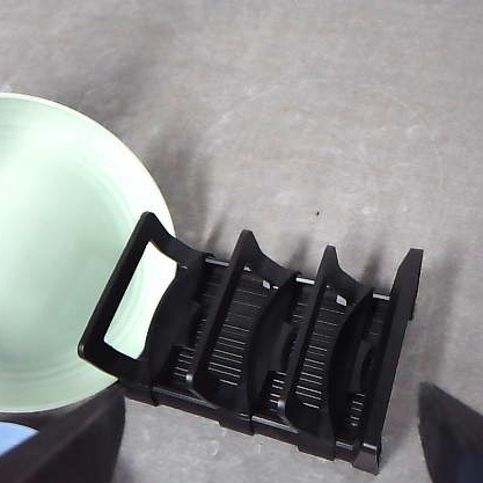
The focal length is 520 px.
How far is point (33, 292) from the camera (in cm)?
34.8
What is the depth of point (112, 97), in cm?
50.9
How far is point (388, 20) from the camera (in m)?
0.498
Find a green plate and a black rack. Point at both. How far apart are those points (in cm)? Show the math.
Green plate: at (21, 199), depth ≈ 35.0 cm
Black rack: at (257, 348), depth ≈ 34.5 cm
Offset in the image plane ≈ 18.6 cm
Depth offset = 35.0 - 34.5 = 0.5 cm
Total distance = √(offset in the image plane² + depth offset²) = √(18.6² + 0.5²) = 18.6 cm
